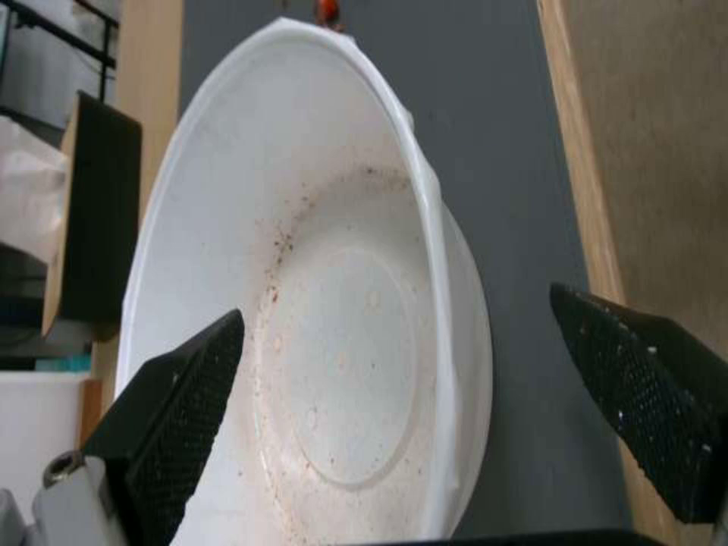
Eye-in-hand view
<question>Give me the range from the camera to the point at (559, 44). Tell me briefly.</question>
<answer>Its depth is about 0.183 metres.</answer>
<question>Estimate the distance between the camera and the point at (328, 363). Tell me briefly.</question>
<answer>Its depth is about 0.240 metres.</answer>
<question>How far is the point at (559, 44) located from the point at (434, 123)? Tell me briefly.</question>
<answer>I get 0.069 metres.</answer>
